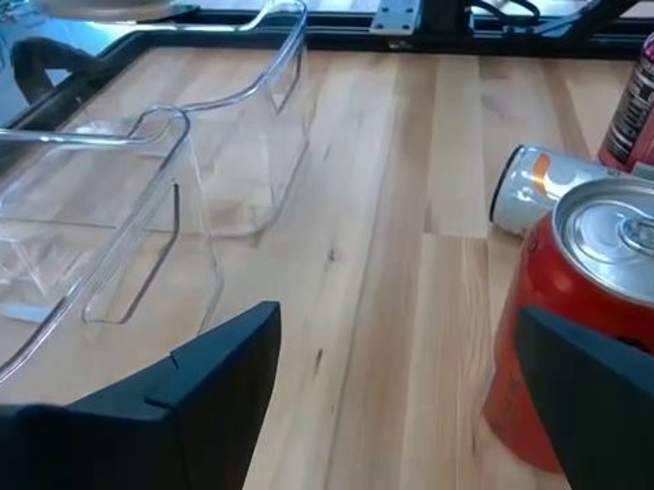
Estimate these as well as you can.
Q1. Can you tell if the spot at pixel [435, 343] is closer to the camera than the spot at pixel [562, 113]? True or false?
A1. true

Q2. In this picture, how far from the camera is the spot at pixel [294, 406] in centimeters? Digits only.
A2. 22.6

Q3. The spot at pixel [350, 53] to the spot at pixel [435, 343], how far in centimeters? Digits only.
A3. 38.9

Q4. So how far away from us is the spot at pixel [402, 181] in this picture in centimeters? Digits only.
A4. 34.4

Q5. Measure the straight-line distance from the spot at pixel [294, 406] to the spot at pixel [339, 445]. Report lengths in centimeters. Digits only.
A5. 3.1

